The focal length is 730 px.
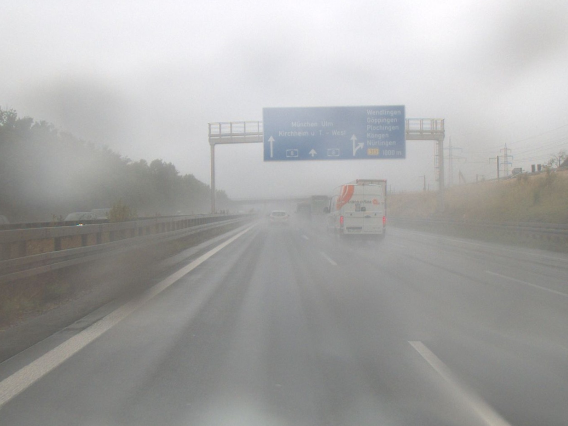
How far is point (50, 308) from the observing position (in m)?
11.1

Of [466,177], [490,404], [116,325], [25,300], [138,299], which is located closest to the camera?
[490,404]

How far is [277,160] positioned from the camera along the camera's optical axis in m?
66.7

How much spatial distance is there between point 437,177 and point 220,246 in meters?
20.5

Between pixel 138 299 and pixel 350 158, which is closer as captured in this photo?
pixel 138 299

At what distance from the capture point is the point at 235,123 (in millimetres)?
66417

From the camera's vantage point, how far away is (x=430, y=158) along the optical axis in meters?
66.3

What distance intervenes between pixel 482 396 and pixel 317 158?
6089 centimetres

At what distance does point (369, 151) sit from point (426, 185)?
5.97 m

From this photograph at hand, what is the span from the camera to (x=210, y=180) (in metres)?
66.6

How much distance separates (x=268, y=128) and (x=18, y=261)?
56369 mm

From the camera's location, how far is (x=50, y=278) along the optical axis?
12.6m

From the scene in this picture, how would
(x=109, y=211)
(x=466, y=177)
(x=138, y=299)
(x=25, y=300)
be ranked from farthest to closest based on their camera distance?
(x=466, y=177) → (x=109, y=211) → (x=138, y=299) → (x=25, y=300)

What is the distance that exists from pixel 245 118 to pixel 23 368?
6042cm

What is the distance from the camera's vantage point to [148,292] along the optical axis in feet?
43.9

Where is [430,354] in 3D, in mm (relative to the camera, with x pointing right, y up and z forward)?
(1552, -1422, 7715)

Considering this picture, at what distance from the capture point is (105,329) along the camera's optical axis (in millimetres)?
9163

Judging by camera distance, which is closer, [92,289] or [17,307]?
[17,307]

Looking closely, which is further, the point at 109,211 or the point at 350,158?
the point at 350,158

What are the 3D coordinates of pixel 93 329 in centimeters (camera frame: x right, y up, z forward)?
(-236, -138, 910)

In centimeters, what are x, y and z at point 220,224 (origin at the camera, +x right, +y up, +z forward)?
(-578, -95, 6652)

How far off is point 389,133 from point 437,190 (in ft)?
21.5

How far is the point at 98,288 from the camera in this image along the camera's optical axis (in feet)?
46.4
